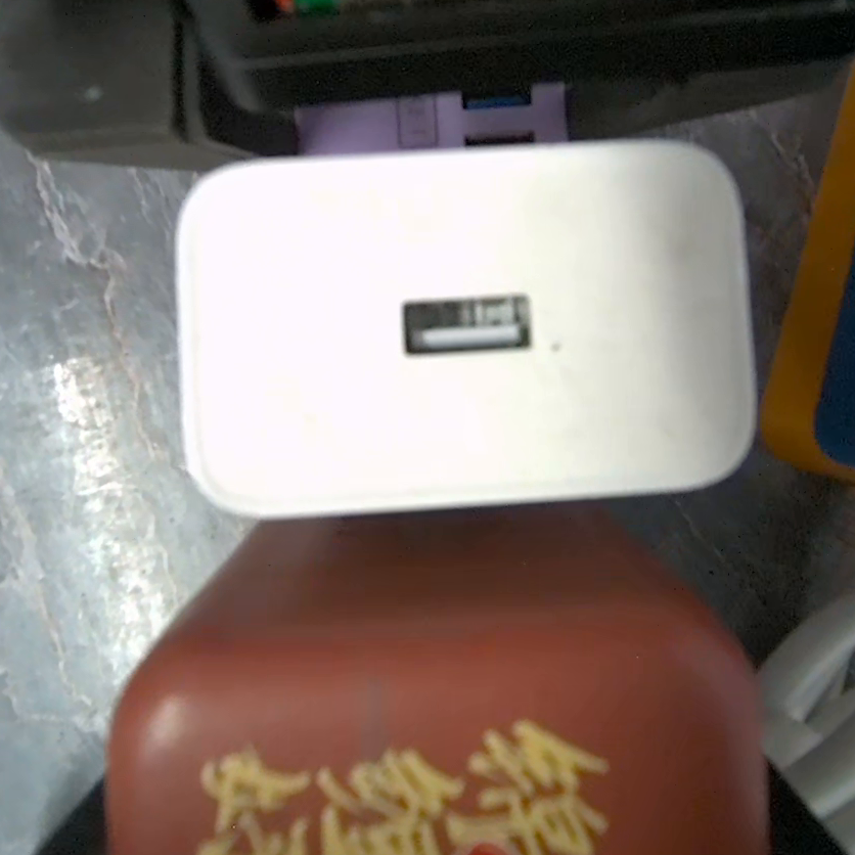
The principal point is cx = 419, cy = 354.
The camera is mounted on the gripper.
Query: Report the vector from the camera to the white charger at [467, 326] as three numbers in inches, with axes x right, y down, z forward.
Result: (0.1, -0.1, 2.6)
